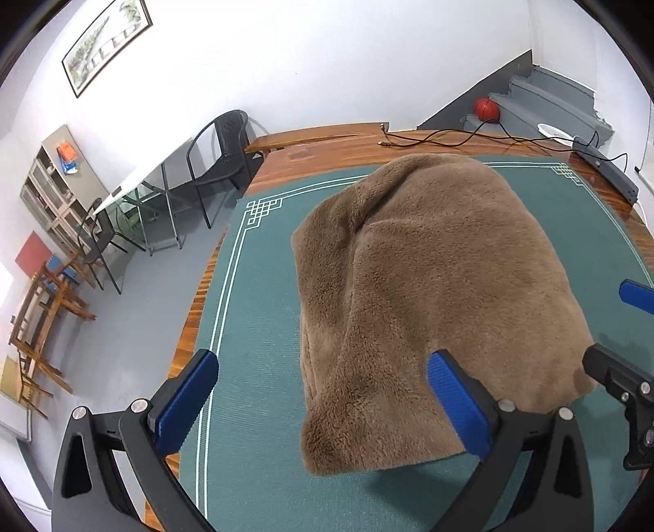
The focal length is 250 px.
What's the depth to the spot at (428, 140)?
a: 0.47 metres
b: 0.82 metres
a: 0.47 metres
In terms of distance from the camera, by what margin does the spot at (209, 321) exceed the spot at (182, 465)?
a: 0.06 metres
b: 0.12 metres
c: 0.03 metres
d: 0.01 metres
b: 0.12 metres
What is the distance between the camera and the spot at (384, 71)?
a: 0.23 metres
b: 1.26 metres
c: 0.71 metres
d: 0.40 metres
b: 1.26 metres
Depth estimate for the spot at (159, 126), please.
a: 2.70 metres
b: 1.53 metres
c: 0.86 metres
b: 1.53 metres
Check if the spot at (268, 96) is closer to camera than the spot at (366, 338).
a: No
b: Yes
a: No
